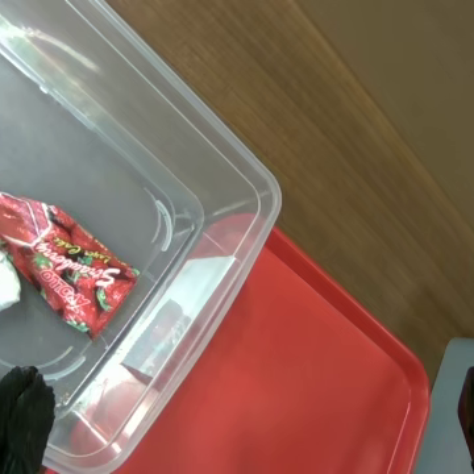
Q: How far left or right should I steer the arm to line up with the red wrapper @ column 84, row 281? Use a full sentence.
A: The off-center distance of the red wrapper @ column 84, row 281 from the gripper centerline is 11.0 centimeters to the left.
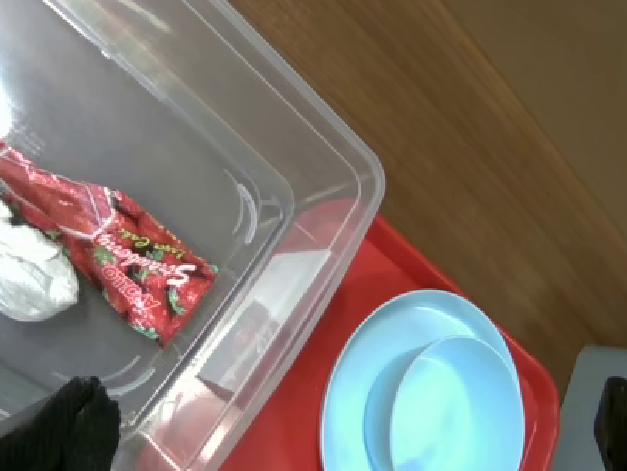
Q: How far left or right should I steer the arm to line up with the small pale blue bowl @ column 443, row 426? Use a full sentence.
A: The off-center distance of the small pale blue bowl @ column 443, row 426 from the gripper centerline is 6.6 centimeters to the right.
